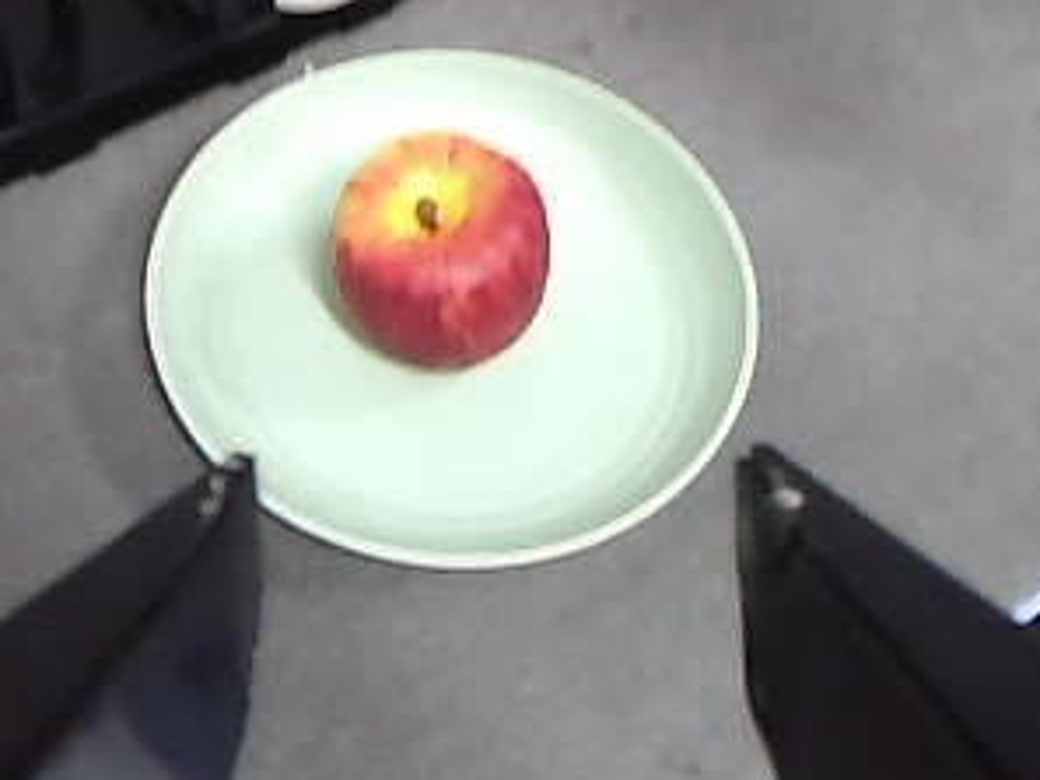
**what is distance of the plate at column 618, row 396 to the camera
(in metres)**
The camera is 0.523 m from the plate at column 618, row 396.

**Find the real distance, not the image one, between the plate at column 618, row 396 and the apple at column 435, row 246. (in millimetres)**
Approximately 88 mm.

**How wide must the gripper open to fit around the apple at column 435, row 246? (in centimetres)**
I'd say 6.8 cm.

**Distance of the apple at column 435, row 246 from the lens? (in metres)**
0.481 m from the camera.

